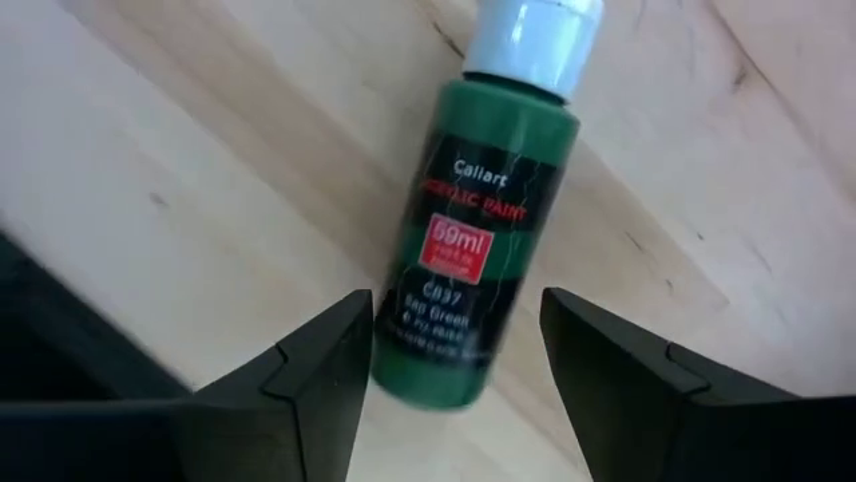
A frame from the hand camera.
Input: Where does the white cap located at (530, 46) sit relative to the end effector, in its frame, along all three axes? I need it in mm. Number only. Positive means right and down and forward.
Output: [+11, -61, +2]
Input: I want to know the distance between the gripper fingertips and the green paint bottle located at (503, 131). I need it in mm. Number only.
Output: 45
